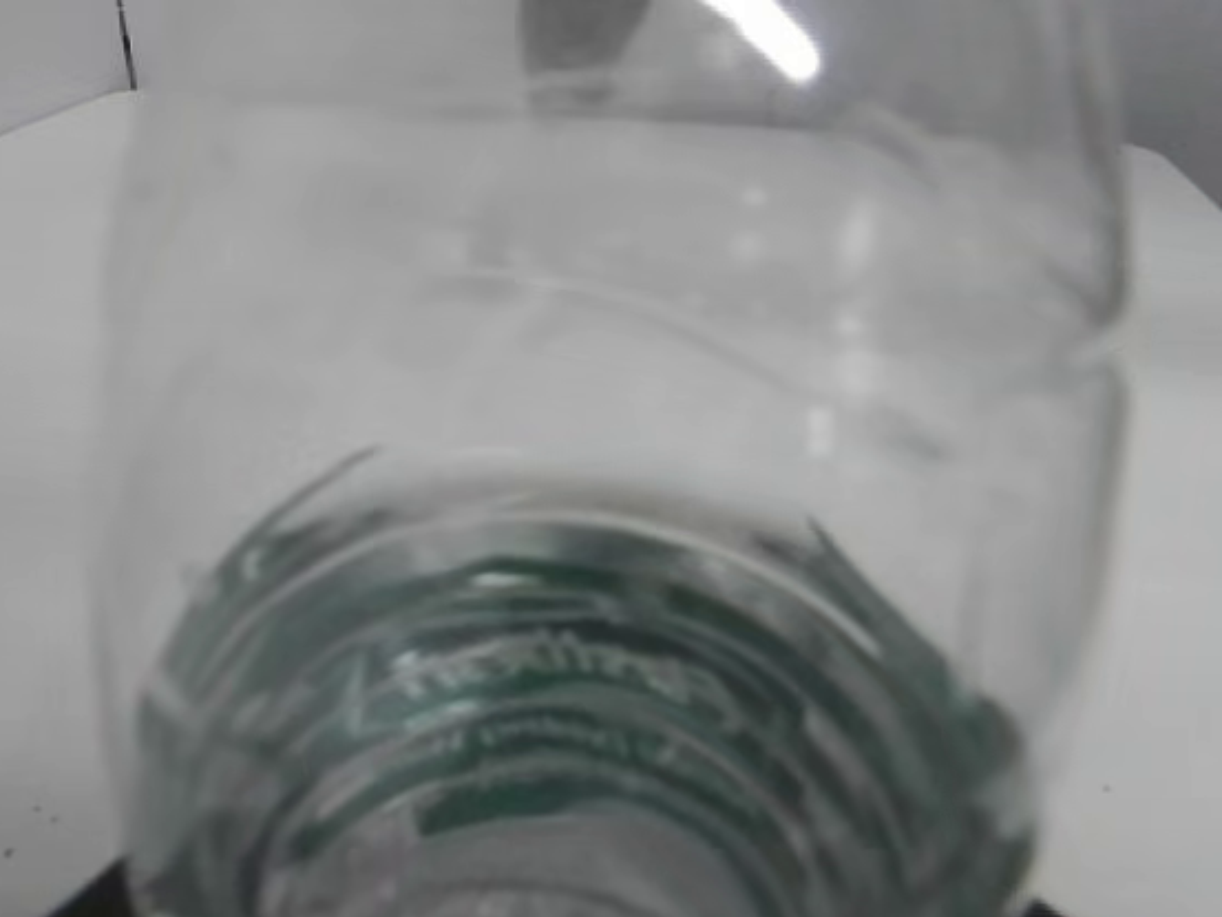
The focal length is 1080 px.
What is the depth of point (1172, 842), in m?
0.184
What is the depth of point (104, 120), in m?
0.584
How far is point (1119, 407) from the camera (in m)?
0.324
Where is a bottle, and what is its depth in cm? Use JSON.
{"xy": [615, 425], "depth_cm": 31.0}
